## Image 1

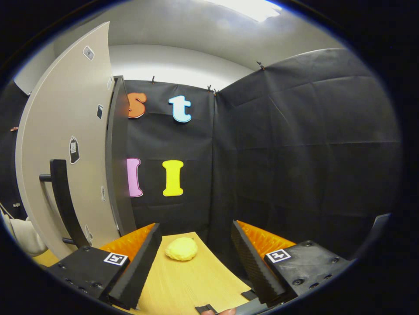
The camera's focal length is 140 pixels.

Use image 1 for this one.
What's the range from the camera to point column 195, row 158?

91.1 centimeters

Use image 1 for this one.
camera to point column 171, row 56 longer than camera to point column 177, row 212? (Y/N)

Y

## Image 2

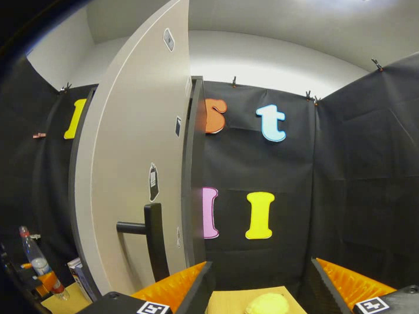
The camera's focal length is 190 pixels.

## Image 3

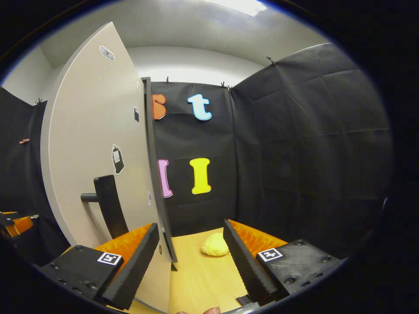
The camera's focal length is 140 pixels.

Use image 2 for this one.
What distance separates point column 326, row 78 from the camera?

113.2 centimeters

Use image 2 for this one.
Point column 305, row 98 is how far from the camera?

96.6 centimeters

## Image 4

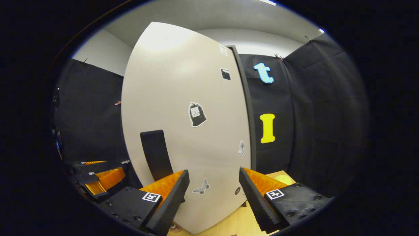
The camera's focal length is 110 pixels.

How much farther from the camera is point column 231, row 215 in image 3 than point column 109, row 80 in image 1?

70.1 centimeters

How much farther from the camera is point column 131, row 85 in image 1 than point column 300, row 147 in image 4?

10.1 centimeters

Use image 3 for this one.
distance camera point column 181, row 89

86.8 centimeters

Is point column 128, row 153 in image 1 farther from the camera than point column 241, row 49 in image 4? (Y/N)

N

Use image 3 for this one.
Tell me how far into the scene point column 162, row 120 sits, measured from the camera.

80.0 centimeters

